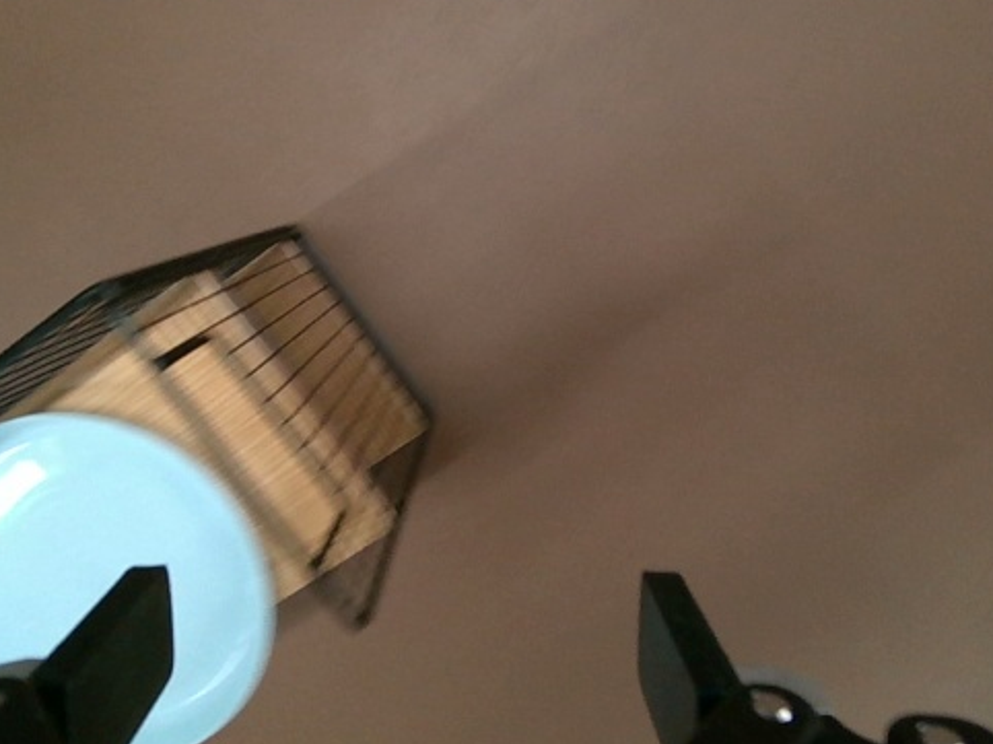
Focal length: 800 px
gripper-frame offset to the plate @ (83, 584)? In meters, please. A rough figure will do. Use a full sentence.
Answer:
In the end effector's own frame, reaching the plate @ (83, 584) takes a move of 0.17m left, 0.10m down and 0.21m forward.
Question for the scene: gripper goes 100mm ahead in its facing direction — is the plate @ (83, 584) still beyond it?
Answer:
Yes
